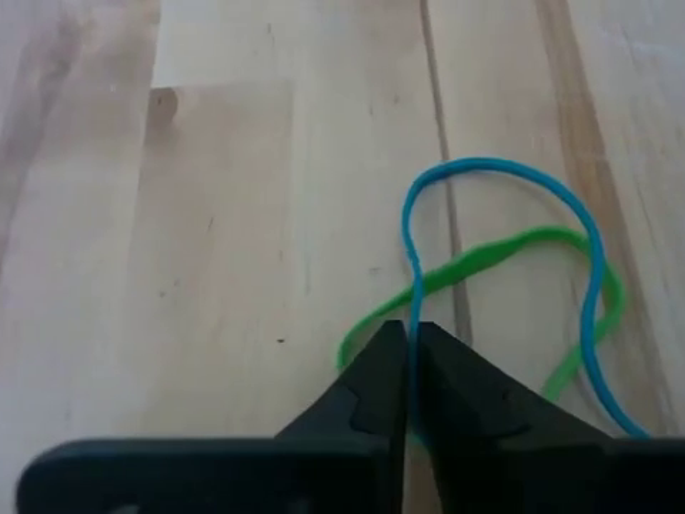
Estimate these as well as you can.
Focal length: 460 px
In camera coordinates, point (214, 84) has a depth of 0.143m.
Between point (433, 316) and point (113, 149), the more distant from the lens is point (113, 149).
The z-distance from the camera to point (424, 224) is 0.121m.
Between point (424, 224) and point (214, 84), the distance is 0.078m.
